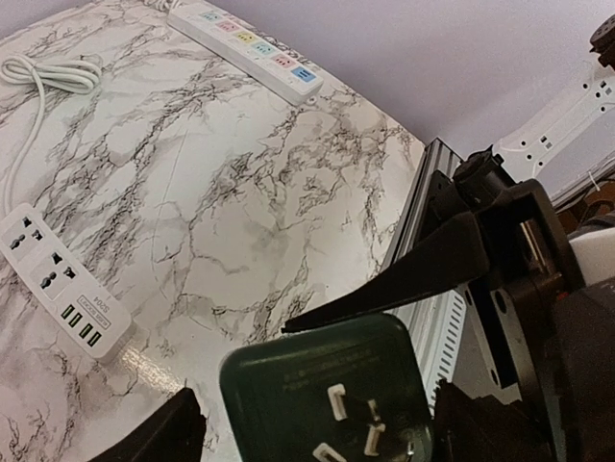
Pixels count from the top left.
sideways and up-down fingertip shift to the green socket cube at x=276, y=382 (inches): 0.4 left / 0.9 up
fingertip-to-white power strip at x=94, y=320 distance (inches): 8.0
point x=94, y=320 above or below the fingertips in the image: above
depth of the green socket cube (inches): 3.0
